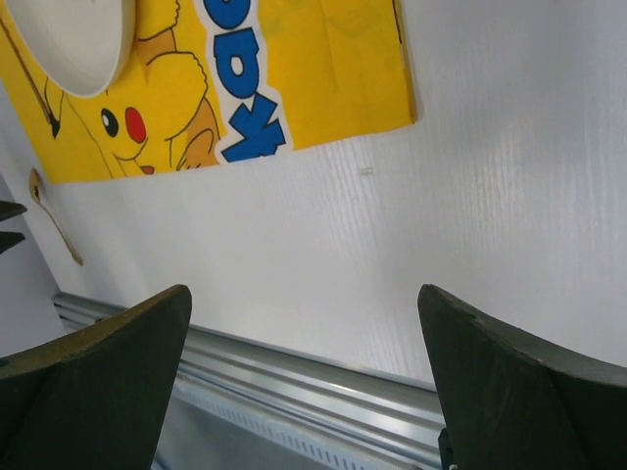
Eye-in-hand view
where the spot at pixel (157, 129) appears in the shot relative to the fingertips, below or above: above
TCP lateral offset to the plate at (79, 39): 22.0 cm to the left
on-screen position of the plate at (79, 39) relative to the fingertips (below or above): above
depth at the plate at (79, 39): 36.6 cm
